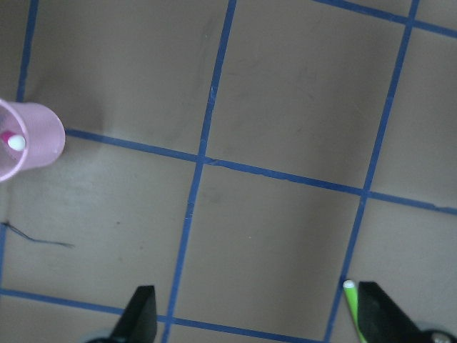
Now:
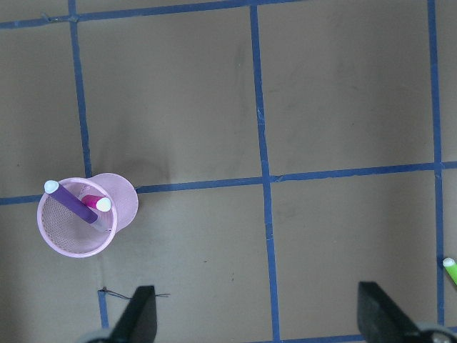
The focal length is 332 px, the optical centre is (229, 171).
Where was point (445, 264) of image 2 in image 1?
[345, 285]
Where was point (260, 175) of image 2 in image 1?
[195, 153]
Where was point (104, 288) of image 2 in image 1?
[7, 222]
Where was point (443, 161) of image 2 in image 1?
[371, 190]
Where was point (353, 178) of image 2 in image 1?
[283, 182]
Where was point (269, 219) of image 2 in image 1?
[193, 199]
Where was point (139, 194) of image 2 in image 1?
[68, 136]
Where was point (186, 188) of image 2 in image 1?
[118, 145]
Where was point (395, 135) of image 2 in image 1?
[334, 153]
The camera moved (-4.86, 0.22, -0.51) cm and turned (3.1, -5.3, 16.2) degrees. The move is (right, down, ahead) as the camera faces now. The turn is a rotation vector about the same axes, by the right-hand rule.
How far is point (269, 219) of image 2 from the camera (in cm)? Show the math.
Match in image 1: (193, 199)
Lens distortion: small
Without the rotation = (193, 199) rotated by (-3.1, 5.3, -16.2) degrees = (235, 221)
Parallax in x = 235 − 269 = -34 px
Pixels from centre = 235 − 229 = 6 px
Depth = (focal length × move right − pixels from centre × move ahead) / parallax = (332 × (-4.86) − 6 × (-0.51)) / (-34) = (-1613.52 − (-3.06)) / (-34) = -1610.46 / (-34) = 47.4 cm
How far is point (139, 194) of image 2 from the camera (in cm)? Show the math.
Match in image 1: (68, 136)
Lens distortion: small
Without the rotation = (68, 136) rotated by (-3.1, 5.3, -16.2) degrees = (103, 195)
Parallax in x = 103 − 139 = -36 px
Pixels from centre = 103 − 229 = -126 px
Depth = (focal length × move right − pixels from centre × move ahead) / parallax = (332 × (-4.86) − (-126) × (-0.51)) / (-36) = (-1613.52 − 64.26) / (-36) = -1677.78 / (-36) = 46.6 cm
